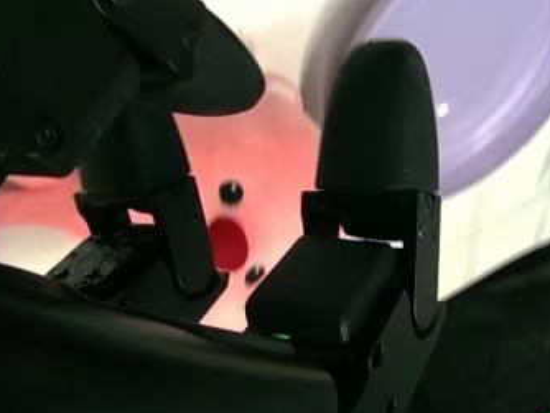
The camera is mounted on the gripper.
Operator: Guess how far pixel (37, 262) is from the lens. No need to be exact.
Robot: 35 centimeters
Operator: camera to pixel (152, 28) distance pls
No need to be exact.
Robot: 9 centimeters
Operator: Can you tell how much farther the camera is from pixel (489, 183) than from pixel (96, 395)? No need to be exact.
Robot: 45 centimeters
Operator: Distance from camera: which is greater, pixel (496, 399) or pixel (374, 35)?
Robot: Pixel (496, 399)
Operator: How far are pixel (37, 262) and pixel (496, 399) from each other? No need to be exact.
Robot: 72 centimeters
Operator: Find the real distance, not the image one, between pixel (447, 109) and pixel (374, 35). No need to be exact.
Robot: 10 centimeters
